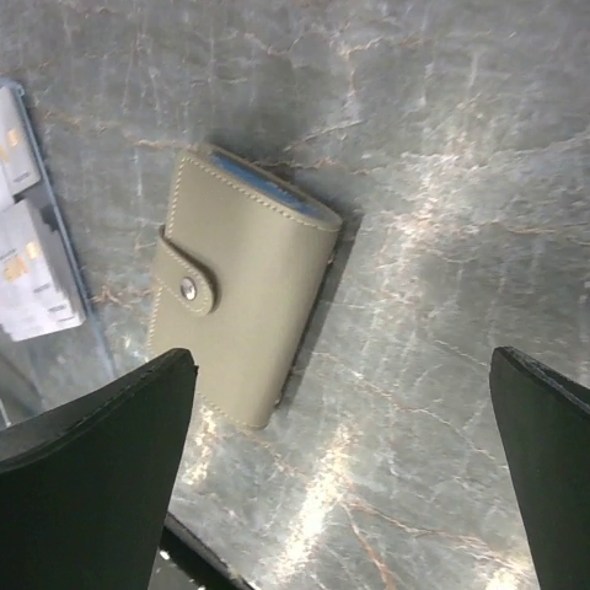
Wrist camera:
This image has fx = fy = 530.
Where, right or left, would the white credit card located at (10,138) be in a left-right mirrored copy of the picture?
right
Which way, right or left, is the correct direction to pan the camera to centre the white credit card located at (10,138)?
left
